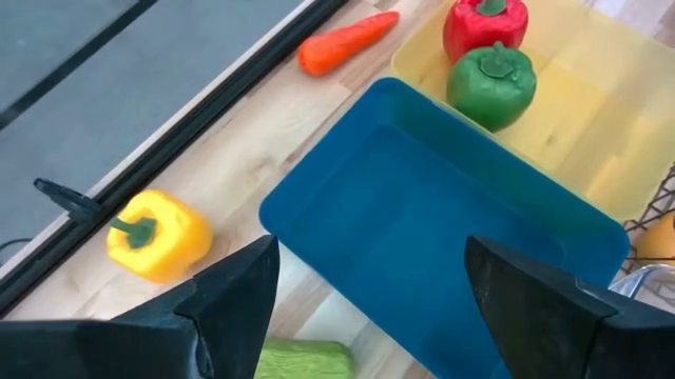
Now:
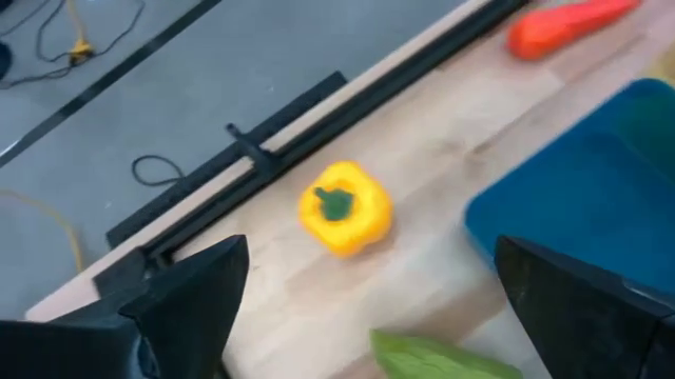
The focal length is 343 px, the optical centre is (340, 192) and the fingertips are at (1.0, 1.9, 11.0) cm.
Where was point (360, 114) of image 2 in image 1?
[177, 147]
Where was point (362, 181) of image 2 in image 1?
[164, 205]
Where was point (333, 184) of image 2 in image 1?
[137, 214]
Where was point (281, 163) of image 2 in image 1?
[102, 209]
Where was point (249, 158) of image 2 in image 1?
[63, 210]
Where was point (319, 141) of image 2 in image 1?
[141, 180]
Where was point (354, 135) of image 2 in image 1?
[177, 167]
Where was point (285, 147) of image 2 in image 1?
[103, 192]
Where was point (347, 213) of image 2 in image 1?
[150, 238]
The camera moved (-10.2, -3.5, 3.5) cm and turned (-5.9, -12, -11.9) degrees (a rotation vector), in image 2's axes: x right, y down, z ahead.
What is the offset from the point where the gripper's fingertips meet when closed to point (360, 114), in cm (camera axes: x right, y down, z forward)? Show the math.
Match in image 1: (177, 147)
Lens distortion: small
With the camera's turn undone = (177, 147) rotated by (5.9, 12, 11.9) degrees = (271, 91)
Disparity in x = 271 - 360 = -89 px
Pixels from centre = 271 - 340 = -69 px
Depth = (focal length · move right - pixels from centre · move ahead) / disparity = (343 · (-10.2) - (-69) · 3.5) / (-89) = (-3498.6 - (-241.5)) / (-89) = -3257.1 / (-89) = 36.6 cm
Right of the camera = (x - centre x) · depth / focal length = (360 - 340) · 36.6 / 343 = 2.1 cm
Down from the camera = (y - centre y) · depth / focal length = (114 - 192) · 36.6 / 343 = -8.3 cm
From the fingertips = (right, down, depth) - fingertips = (2.1, -8.3, 36.6) - (1.0, 1.9, 11.0) = (1.1, -10.2, 25.6) cm
Between the fingers? no
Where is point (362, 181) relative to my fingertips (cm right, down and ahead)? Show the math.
Match in image 1: (164, 205)
Lens distortion: small
With the camera's turn undone = (164, 205) rotated by (5.9, 12, 11.9) degrees = (250, 143)
Disparity in x = 250 - 362 = -112 px
Pixels from centre = 250 - 340 = -90 px
Depth = (focal length · move right - pixels from centre · move ahead) / disparity = (343 · (-10.2) - (-90) · 3.5) / (-112) = (-3498.6 - (-315)) / (-112) = -3183.6 / (-112) = 28.4 cm
Right of the camera = (x - centre x) · depth / focal length = (362 - 340) · 28.4 / 343 = 1.8 cm
Down from the camera = (y - centre y) · depth / focal length = (181 - 192) · 28.4 / 343 = -0.9 cm
From the fingertips = (right, down, depth) - fingertips = (1.8, -0.9, 28.4) - (1.0, 1.9, 11.0) = (0.8, -2.8, 17.4) cm
Between the fingers? no
